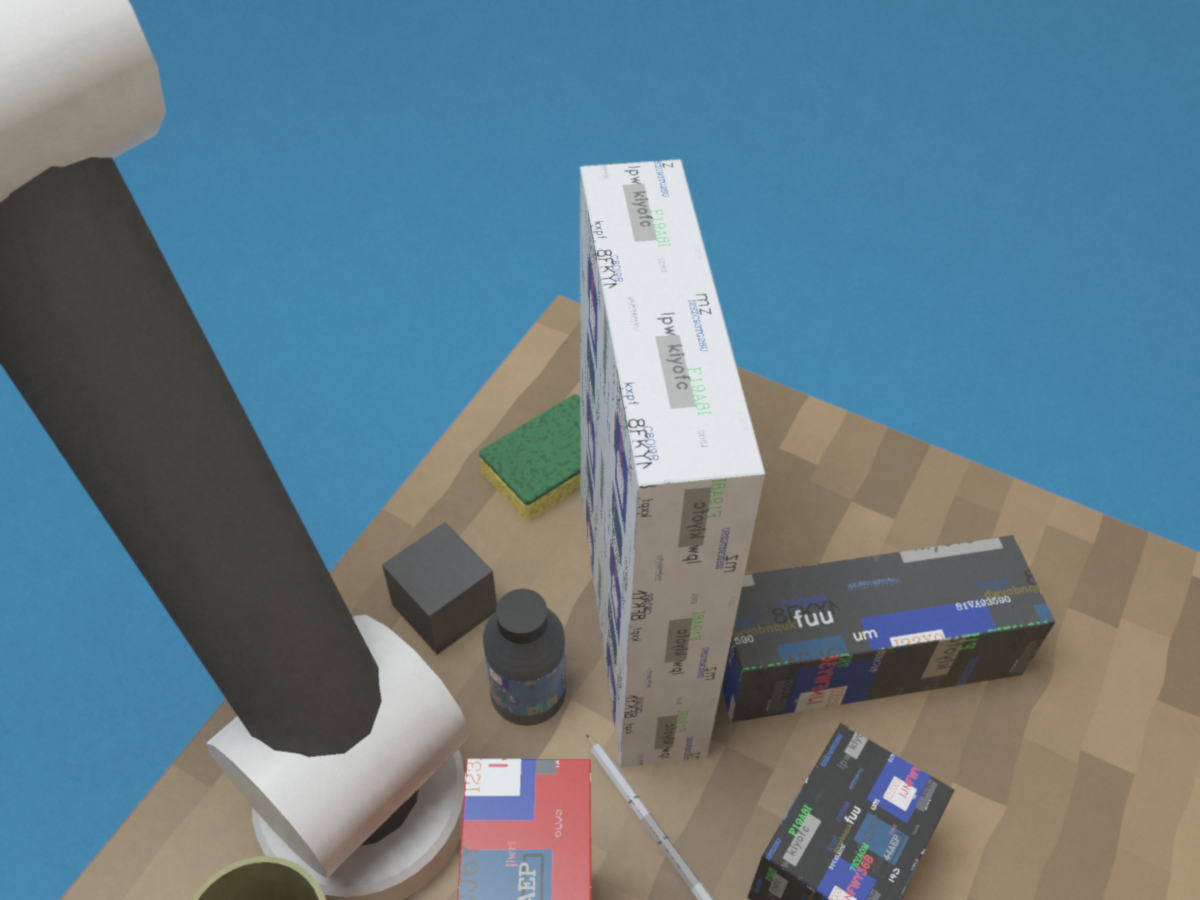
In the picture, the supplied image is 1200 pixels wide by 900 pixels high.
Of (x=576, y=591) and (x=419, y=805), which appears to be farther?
(x=576, y=591)

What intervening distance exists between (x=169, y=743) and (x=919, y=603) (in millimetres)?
1130

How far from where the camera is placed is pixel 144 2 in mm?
2589

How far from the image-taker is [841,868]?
61.7 cm

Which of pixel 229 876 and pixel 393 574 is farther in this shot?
pixel 393 574

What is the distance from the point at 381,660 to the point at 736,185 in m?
1.765

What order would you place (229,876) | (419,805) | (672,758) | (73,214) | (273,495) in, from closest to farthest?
1. (73,214)
2. (273,495)
3. (229,876)
4. (419,805)
5. (672,758)

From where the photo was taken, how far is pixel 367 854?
656mm

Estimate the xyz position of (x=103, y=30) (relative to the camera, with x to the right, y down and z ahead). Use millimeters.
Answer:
(-161, -136, 378)

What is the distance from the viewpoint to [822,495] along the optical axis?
0.859 meters

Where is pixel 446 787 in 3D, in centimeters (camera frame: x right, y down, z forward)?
(-9.0, 19.7, 68.1)

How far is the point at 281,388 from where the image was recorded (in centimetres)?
189.0

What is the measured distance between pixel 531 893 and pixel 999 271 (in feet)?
5.932

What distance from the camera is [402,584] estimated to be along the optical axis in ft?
2.450

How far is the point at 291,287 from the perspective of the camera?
203.5 cm

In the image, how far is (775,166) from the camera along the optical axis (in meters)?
2.260

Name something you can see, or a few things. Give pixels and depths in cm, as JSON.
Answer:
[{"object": "box", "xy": [660, 459], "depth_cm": 50.2}, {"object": "bottle", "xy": [525, 658], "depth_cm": 68.4}]

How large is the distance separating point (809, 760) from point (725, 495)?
0.294 m
